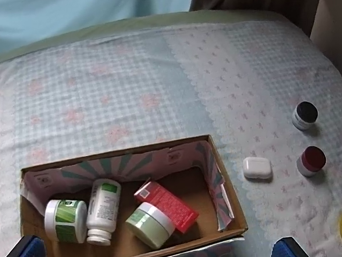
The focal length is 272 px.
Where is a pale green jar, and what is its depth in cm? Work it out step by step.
Position in the image: (151, 224)
Opposite edges: (134, 211), (167, 240)
Size in the image = √((167 - 134)² + (240 - 211)²) = 44 px
True size ≈ 6.8 cm
Distance from the camera = focal length · true size / size in the image = 272 · 6.8 / 44 = 42.0 cm
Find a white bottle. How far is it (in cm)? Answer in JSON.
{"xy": [104, 210], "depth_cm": 43.0}
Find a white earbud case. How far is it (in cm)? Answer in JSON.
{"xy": [257, 168], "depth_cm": 50.1}
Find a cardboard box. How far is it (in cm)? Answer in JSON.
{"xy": [236, 207], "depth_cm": 38.0}
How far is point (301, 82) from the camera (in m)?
0.646
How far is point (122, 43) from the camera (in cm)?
70.2
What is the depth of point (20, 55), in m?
0.687
